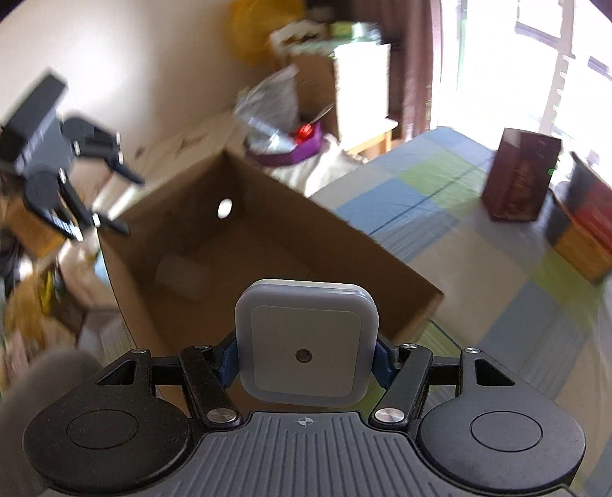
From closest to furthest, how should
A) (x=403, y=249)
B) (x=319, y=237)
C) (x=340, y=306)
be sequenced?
(x=340, y=306) < (x=319, y=237) < (x=403, y=249)

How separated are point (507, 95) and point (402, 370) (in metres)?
1.780

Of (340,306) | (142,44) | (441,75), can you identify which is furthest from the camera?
(441,75)

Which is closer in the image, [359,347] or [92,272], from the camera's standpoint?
[359,347]

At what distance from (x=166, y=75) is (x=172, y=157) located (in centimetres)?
45.4

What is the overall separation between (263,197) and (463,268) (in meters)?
0.288

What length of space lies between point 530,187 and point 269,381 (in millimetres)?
454

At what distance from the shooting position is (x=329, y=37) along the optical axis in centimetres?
108.3

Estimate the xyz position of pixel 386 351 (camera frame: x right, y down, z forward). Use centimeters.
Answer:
(3.2, 3.3, 10.3)

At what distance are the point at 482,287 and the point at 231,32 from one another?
59.90 inches

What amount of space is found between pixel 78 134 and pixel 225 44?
1257 mm

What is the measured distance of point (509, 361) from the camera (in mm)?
268

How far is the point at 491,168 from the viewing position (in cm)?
37.5

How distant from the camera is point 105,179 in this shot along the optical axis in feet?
3.872

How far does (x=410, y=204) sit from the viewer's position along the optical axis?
1.429 ft

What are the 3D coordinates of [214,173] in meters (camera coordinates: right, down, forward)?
(-0.122, -0.125, 0.364)

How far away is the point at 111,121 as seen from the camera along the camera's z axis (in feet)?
3.476

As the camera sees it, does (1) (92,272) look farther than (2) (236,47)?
No

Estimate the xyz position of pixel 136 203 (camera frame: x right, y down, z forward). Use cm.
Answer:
(-21.0, -7.7, 30.9)

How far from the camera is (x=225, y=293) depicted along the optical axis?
1.211 feet

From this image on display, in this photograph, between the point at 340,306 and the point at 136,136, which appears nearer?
the point at 340,306

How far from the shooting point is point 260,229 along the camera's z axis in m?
0.428

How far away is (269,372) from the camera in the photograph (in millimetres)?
116
